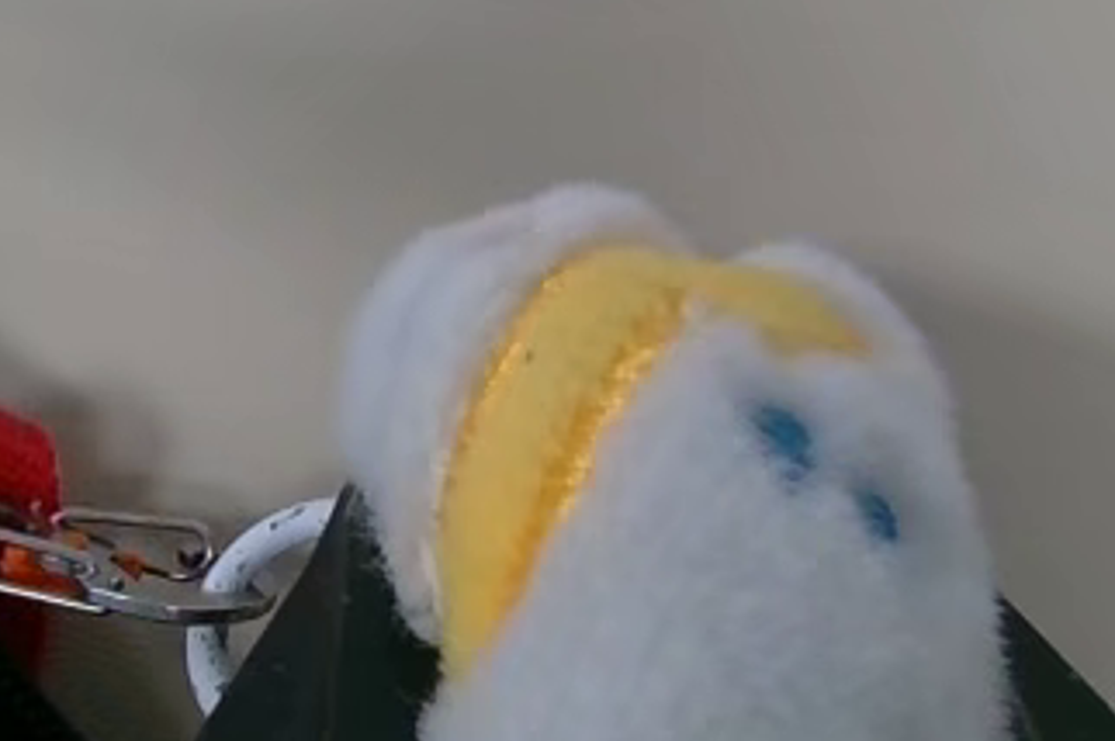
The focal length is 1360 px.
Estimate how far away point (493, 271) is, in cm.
7.6
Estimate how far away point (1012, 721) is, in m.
0.069
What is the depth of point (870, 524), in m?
0.063
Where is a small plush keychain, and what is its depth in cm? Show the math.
Position in the image: (666, 489)
Edges: (438, 697), (997, 645)
Apparent size = √((997 - 438)² + (697 - 645)²) = 561 px
Real size ≈ 2.7 cm
Distance = focal length × real size / apparent size = 1360 × 2.7 / 561 = 6.5 cm
